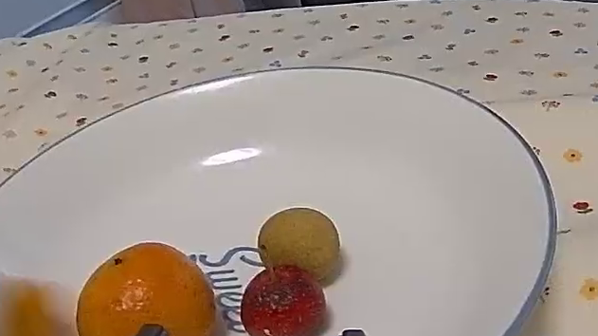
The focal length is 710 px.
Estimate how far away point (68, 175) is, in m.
0.286
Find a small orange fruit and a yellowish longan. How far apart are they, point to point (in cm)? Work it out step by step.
Small orange fruit: pixel (31, 322), depth ≈ 22.4 cm
Yellowish longan: pixel (299, 242), depth ≈ 22.4 cm
Difference across the image ≈ 9.2 cm
Depth difference = 22.4 - 22.4 = 0.0 cm
Distance = √(difference across the image² + depth difference²) = √(9.2² + 0.0²) = 9.2 cm
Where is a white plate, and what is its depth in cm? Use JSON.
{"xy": [419, 137], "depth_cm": 25.8}
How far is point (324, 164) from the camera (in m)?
0.278
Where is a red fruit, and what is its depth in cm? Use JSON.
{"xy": [282, 304], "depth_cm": 20.5}
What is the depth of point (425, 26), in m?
0.418
